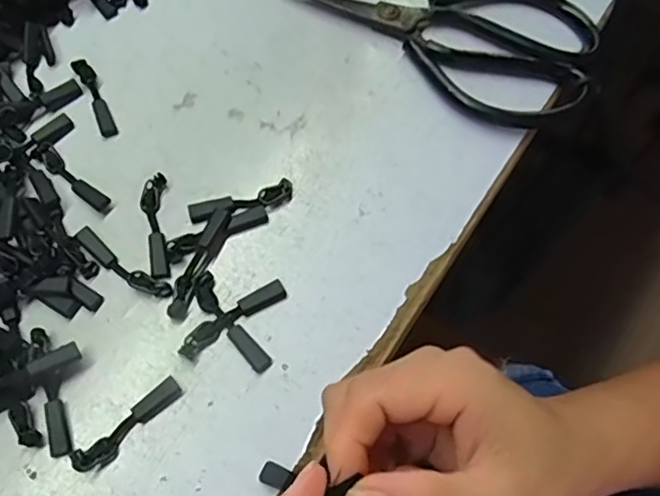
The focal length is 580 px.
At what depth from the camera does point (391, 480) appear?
19.9 cm

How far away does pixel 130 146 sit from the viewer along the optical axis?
12.27 inches

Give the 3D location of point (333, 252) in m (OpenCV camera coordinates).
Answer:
(0.001, 0.002, 0.297)

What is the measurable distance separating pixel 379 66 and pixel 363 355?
0.171 meters

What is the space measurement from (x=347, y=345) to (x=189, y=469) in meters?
0.091

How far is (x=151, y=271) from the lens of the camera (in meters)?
0.280

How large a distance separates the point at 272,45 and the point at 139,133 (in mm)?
96

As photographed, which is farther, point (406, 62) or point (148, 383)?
point (406, 62)

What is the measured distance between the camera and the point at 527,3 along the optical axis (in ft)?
1.204

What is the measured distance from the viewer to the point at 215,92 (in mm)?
330

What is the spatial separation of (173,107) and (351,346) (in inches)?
6.61

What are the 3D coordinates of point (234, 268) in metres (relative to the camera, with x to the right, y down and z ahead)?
(-0.048, 0.010, 0.288)

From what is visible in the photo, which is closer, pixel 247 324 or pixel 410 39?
pixel 247 324

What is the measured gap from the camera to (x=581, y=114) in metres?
1.104

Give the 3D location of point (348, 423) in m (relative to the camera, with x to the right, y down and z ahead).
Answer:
(0.006, 0.062, 0.208)

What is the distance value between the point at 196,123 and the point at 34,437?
0.598 ft

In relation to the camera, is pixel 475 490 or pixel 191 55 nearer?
pixel 475 490

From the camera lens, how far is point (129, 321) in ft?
0.889

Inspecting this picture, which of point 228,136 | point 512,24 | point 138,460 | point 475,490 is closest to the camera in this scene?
point 475,490

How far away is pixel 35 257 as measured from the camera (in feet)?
0.893

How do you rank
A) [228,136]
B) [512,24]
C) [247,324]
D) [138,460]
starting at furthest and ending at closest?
[512,24] > [228,136] > [247,324] > [138,460]

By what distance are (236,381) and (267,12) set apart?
0.741 ft

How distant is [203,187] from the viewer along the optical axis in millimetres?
304
